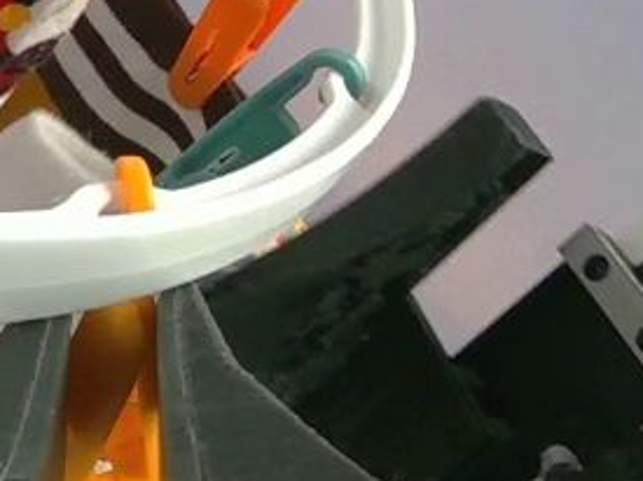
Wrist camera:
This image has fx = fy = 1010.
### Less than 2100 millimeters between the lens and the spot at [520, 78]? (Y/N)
Y

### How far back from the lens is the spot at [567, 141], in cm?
86.1 centimeters

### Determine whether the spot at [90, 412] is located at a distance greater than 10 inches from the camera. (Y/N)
N

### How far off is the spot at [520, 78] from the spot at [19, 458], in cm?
81.1 centimeters

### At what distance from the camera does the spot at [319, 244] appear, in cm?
23.6 centimeters

